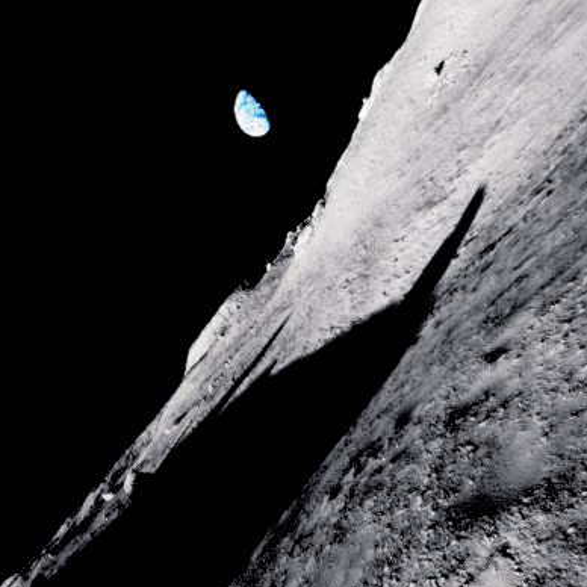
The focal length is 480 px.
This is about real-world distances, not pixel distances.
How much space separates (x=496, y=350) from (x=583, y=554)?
4.10 meters

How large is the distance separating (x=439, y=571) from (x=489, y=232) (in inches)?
832

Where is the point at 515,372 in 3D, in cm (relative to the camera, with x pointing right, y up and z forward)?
(244, -90, 534)

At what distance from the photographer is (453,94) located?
57.7 m

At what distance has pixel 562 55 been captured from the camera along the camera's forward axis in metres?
31.0

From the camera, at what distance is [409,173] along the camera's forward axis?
55.6 m

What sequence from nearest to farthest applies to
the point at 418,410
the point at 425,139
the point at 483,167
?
the point at 418,410 < the point at 483,167 < the point at 425,139

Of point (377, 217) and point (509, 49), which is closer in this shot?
point (509, 49)

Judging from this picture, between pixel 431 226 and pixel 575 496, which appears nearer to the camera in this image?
pixel 575 496

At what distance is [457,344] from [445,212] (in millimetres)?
29253

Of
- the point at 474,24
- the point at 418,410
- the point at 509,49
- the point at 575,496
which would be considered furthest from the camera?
the point at 474,24

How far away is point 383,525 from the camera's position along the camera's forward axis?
17.0 ft

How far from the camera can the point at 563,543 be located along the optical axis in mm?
2715

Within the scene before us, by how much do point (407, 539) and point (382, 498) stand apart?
161 cm

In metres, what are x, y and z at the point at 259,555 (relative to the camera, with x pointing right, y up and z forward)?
(-0.78, -6.08, 10.42)

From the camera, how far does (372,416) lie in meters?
12.4

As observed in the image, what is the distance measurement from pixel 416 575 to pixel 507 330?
3907 mm

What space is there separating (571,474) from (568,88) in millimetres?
27795

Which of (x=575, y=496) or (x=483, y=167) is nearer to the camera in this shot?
(x=575, y=496)

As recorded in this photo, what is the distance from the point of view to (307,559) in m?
6.71

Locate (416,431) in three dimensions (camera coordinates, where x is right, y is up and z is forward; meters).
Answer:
(1.81, -2.06, 6.95)

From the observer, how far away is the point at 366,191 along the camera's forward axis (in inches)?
2814

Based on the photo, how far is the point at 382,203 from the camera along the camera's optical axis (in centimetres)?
6081
